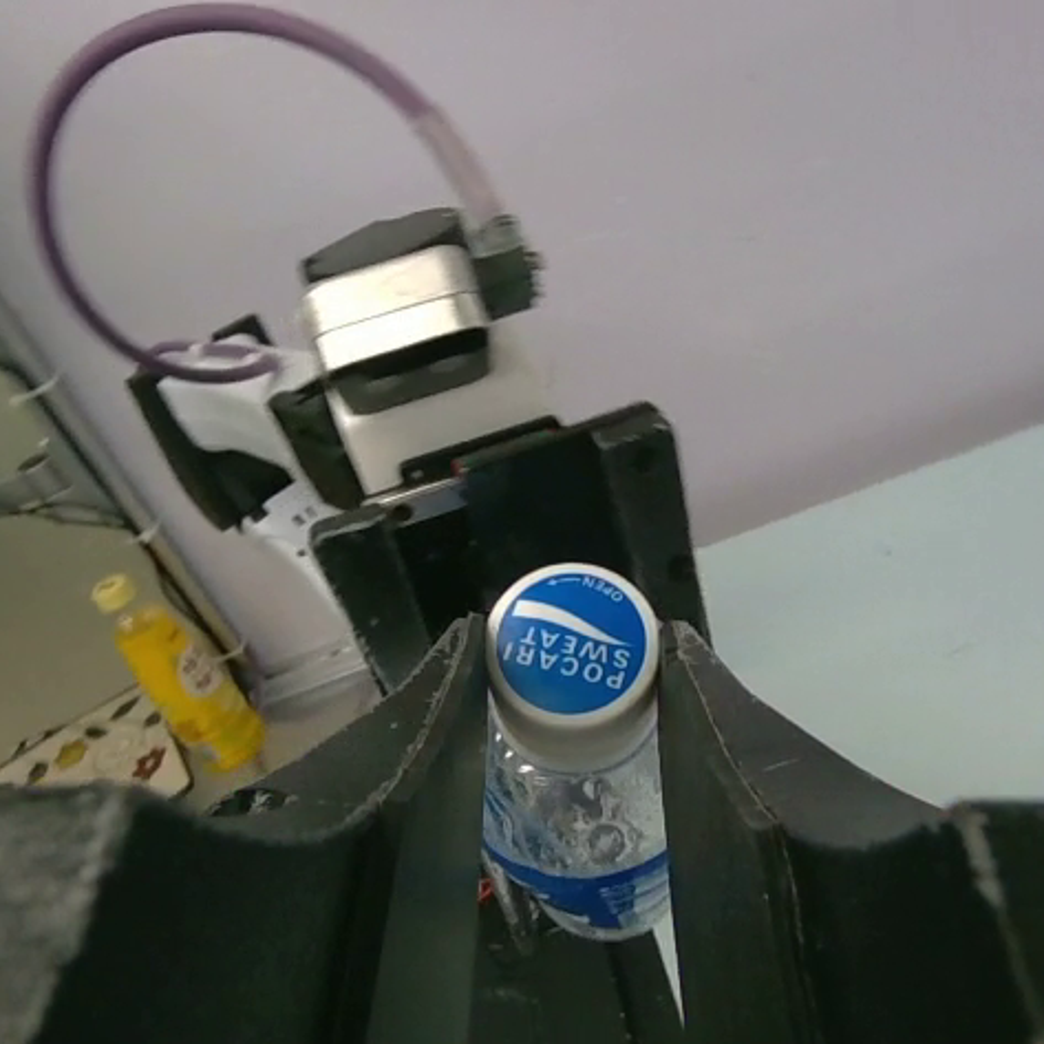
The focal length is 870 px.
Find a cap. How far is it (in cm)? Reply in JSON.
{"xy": [570, 645], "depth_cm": 13.3}
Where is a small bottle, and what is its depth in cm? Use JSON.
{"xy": [204, 707], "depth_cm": 78.7}
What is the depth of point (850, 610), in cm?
78.5
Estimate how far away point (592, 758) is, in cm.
13.1
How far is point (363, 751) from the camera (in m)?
0.091
